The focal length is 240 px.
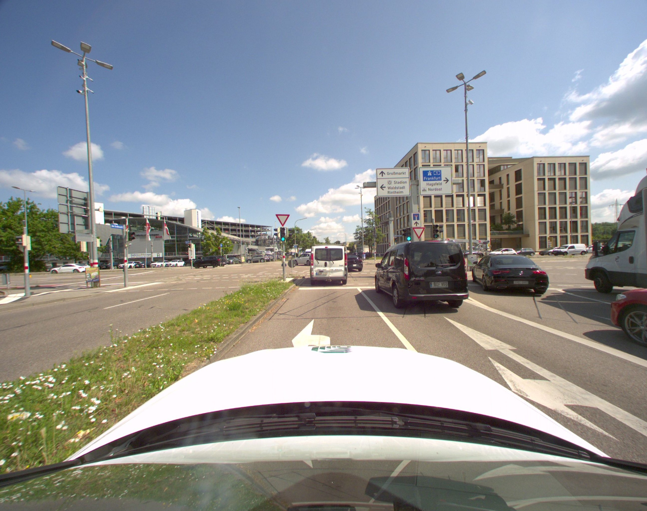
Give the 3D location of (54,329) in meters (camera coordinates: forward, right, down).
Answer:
(5.35, -6.05, 1.66)

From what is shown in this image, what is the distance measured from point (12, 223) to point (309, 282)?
55.4m

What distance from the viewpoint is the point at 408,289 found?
5894mm

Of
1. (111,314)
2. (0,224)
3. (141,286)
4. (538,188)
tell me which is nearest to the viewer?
(111,314)

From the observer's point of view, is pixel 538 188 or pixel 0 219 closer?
pixel 0 219

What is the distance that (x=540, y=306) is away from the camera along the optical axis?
6517 millimetres

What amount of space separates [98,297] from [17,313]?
2606 mm

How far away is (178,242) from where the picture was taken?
2366 inches

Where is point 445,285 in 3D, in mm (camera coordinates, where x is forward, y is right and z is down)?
(5894, 2855, 750)

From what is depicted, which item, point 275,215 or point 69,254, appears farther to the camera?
point 69,254

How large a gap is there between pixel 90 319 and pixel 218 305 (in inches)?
122

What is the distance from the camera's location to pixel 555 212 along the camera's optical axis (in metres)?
59.1

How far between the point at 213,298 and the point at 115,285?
445 inches

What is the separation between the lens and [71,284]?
18167 millimetres

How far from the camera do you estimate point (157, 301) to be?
8.47 meters

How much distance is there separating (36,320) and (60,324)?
127 cm

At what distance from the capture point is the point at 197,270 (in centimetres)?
2834

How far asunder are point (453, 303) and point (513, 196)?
7653 centimetres

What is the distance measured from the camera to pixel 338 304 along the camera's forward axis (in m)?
7.24

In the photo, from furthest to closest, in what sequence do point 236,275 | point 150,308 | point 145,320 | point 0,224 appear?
point 0,224 > point 236,275 > point 150,308 > point 145,320

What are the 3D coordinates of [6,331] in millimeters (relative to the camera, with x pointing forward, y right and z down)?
(5453, -7237, 1724)

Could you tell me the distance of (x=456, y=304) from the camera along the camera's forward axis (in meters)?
6.50

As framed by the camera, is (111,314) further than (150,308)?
No
